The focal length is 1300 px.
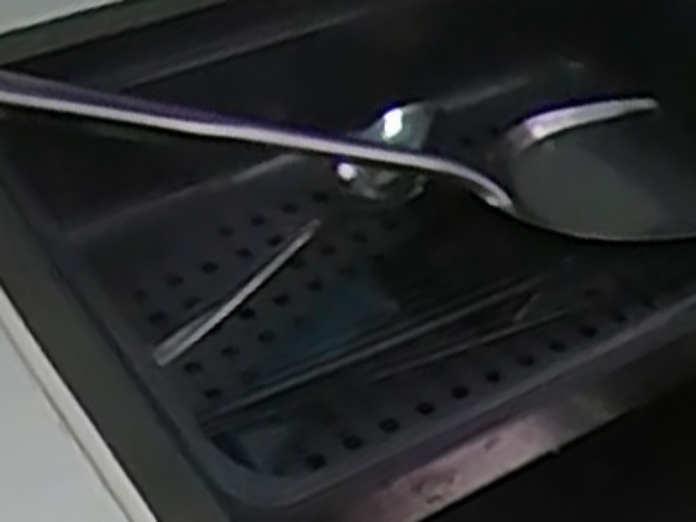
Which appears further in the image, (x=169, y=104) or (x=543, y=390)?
(x=169, y=104)

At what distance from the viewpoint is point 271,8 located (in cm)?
56.6

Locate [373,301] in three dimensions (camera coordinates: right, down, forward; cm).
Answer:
(1.0, 1.7, 53.3)

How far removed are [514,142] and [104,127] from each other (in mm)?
193

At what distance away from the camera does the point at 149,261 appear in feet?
1.800

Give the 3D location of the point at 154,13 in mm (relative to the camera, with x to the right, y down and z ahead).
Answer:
(-80, -103, 544)

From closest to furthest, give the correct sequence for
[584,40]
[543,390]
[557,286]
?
1. [543,390]
2. [557,286]
3. [584,40]

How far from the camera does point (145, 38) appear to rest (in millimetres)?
539

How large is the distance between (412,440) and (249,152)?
0.201 metres

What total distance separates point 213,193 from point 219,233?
0.061ft

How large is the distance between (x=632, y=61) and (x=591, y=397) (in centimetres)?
25.3

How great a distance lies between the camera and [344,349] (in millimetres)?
508

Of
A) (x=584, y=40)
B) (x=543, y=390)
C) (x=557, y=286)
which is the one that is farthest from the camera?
(x=584, y=40)

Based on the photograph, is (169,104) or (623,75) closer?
(169,104)

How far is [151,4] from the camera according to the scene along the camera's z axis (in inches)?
21.38

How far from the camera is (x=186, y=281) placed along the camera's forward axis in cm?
55.0

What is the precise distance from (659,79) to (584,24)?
0.054 m

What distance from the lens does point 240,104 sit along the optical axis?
1.877 feet

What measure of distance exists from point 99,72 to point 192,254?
0.085 metres

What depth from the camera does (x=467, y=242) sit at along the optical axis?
55.7 cm

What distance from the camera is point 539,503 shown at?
1.848 feet

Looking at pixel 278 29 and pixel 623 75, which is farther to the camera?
pixel 623 75

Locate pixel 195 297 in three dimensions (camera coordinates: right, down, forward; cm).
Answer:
(-6.4, 1.5, 54.8)
